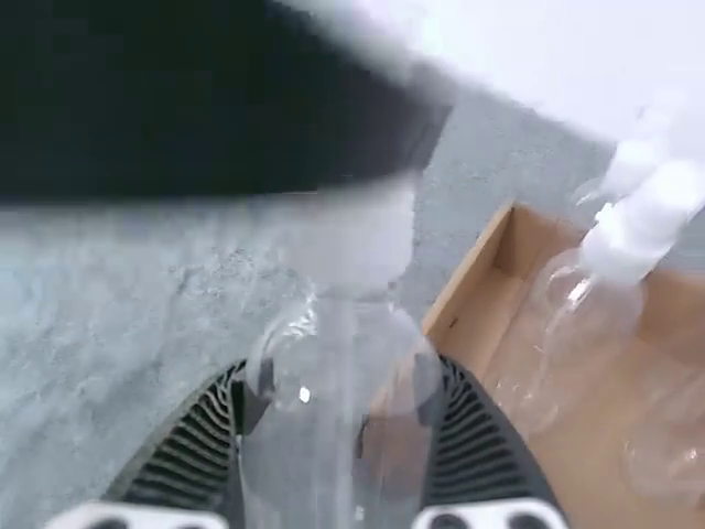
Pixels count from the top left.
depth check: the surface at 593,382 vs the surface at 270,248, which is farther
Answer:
The surface at 270,248.
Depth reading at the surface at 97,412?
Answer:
9.4 in.
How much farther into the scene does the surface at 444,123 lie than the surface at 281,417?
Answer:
12.6 in.
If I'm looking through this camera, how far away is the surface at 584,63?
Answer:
16.5 in.
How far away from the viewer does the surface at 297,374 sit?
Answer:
4.2 in.
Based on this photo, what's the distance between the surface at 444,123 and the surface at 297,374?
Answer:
14.1 in.
